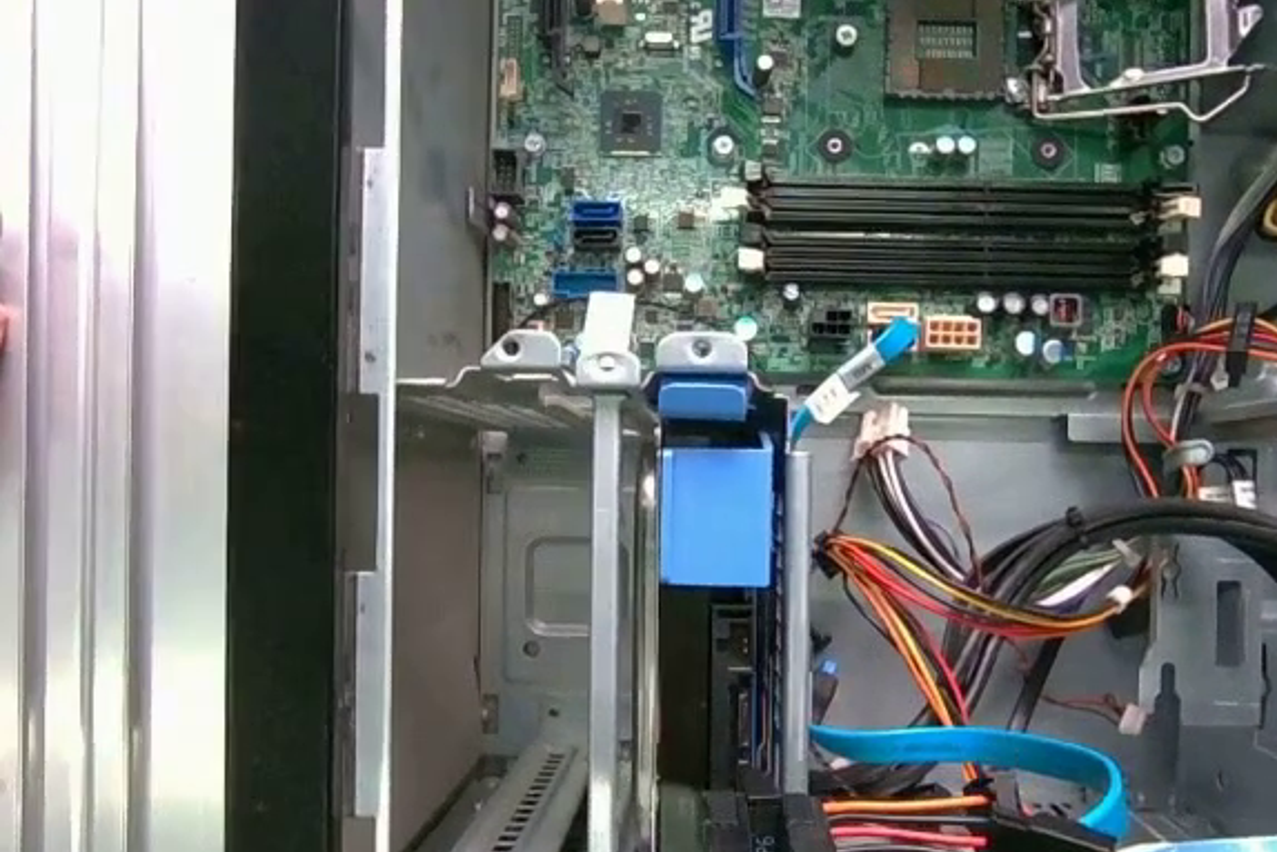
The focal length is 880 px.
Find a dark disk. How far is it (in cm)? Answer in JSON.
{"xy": [833, 143], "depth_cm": 30.8}
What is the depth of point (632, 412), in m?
0.176
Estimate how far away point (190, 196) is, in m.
0.325
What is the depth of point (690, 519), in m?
0.168
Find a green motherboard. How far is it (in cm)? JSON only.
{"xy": [808, 98], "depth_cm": 30.9}
